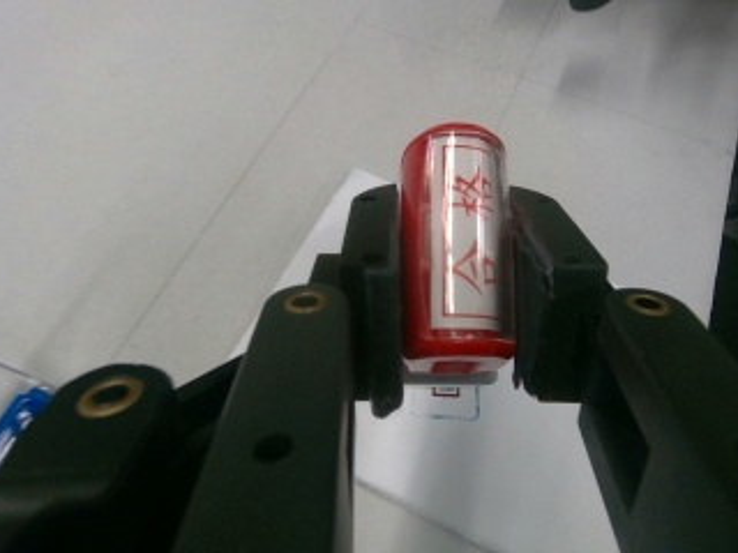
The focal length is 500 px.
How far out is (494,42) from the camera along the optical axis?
0.253 m

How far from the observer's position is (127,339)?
0.187 m

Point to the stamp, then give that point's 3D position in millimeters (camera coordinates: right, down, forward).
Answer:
(457, 247), at (18, -6, 97)

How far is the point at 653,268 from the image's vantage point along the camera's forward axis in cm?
19.4

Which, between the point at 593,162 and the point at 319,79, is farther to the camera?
the point at 319,79

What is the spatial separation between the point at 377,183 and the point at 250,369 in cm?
15.3

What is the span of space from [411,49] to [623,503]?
9.29 inches

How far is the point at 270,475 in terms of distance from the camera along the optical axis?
0.051 m

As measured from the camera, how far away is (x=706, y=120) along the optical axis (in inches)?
8.96

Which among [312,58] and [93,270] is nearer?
[93,270]

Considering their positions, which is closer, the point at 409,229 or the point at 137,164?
the point at 409,229

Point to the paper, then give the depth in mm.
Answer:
(469, 485), 160 mm

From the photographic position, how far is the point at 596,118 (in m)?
0.229

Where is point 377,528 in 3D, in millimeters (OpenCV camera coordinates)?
(3, 80, 158)

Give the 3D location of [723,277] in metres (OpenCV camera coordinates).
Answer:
(0.225, 0.001, 0.296)

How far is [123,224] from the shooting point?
0.208 metres

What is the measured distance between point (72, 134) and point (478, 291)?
0.692 ft

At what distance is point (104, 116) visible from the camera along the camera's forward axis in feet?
0.765

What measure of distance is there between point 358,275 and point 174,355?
0.123 meters
